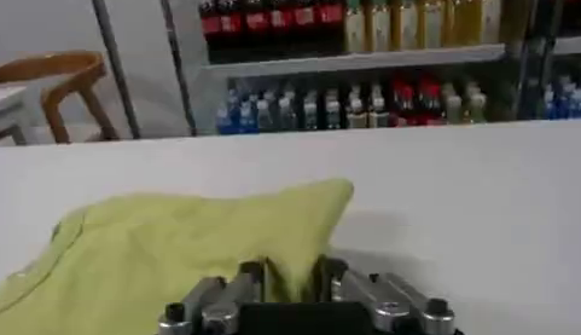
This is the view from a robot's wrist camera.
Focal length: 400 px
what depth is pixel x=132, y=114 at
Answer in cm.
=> Pixel x=132, y=114 sits about 201.1 centimetres away.
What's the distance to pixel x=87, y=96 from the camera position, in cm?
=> It's about 143.5 centimetres away.
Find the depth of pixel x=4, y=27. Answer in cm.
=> Roughly 193.9 centimetres from the viewpoint.
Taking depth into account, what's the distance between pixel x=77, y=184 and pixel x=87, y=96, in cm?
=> About 111.0 centimetres.
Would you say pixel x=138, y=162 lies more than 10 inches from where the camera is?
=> yep
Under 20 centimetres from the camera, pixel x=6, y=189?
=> nope
